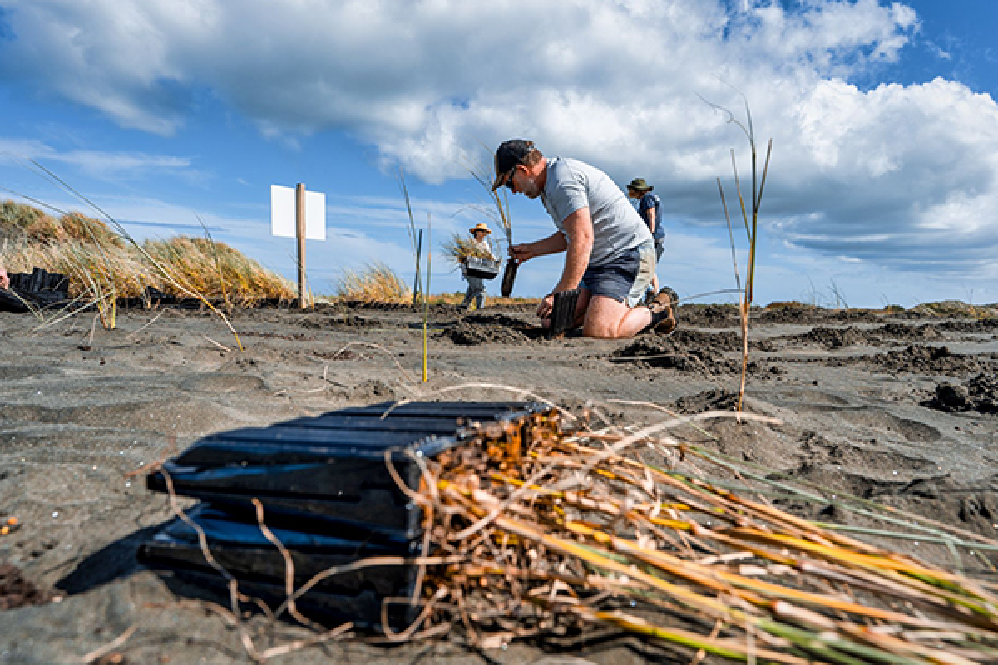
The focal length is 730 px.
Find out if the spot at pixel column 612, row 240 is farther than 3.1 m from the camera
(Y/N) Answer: Y
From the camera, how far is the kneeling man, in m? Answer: 4.37 m
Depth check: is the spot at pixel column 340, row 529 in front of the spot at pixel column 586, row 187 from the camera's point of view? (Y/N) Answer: Y
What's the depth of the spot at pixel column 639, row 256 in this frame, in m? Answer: 4.60 m
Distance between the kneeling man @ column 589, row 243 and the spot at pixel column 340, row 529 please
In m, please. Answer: 2.85 m
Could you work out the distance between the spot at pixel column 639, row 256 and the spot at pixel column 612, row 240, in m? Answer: 0.20 m
